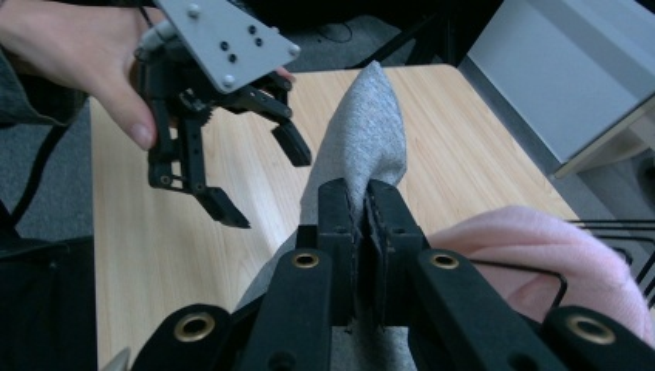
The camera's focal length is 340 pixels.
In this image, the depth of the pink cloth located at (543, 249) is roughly 20.6 cm.
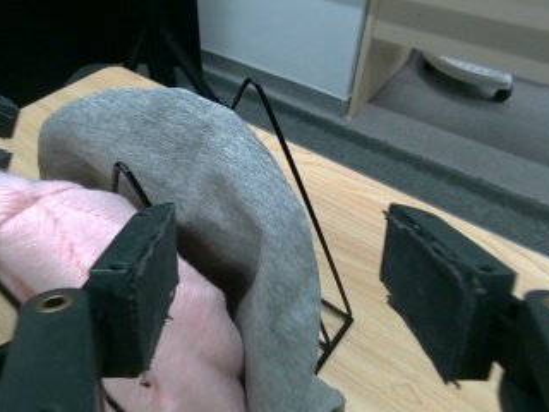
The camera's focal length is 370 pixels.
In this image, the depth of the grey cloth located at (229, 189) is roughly 13.4 cm.
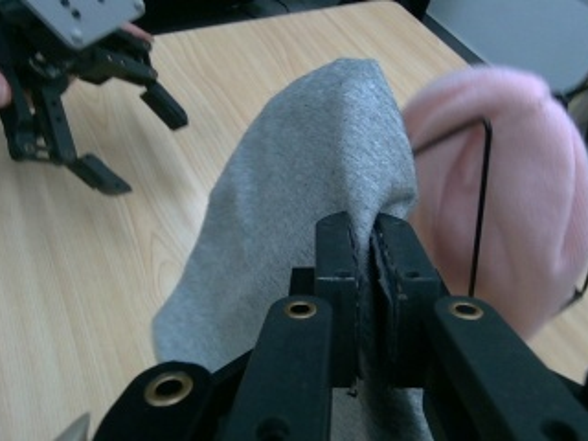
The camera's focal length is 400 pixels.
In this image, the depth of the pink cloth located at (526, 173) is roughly 19.1 cm.
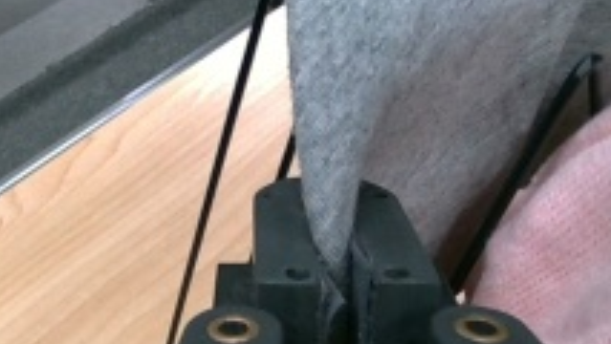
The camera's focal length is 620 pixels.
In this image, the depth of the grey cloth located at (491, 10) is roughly 10.9 cm.
